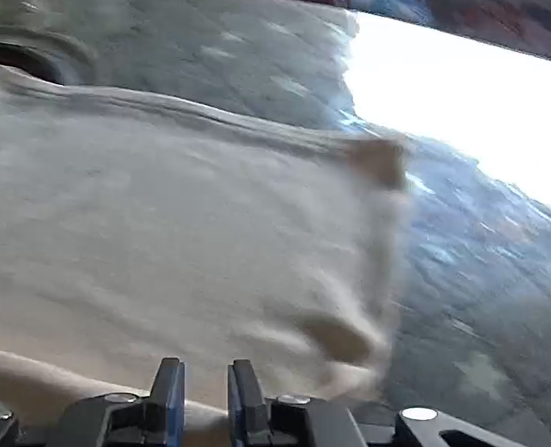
The actual distance between the spot at pixel [55, 130] and the spot at pixel [271, 61] is close to 19.3 centimeters.
The depth of the spot at pixel [55, 130] is 32.1 centimeters.
Relative to the camera, the spot at pixel [271, 61] sits at a depth of 44.5 centimeters.
The estimated depth of the spot at pixel [220, 22] from the camera is 50.6 centimeters.
The camera is separated from the spot at pixel [514, 292] by 26.4 centimeters.
From where the picture was taken, the spot at pixel [287, 431] is about 9.8 centimeters away.
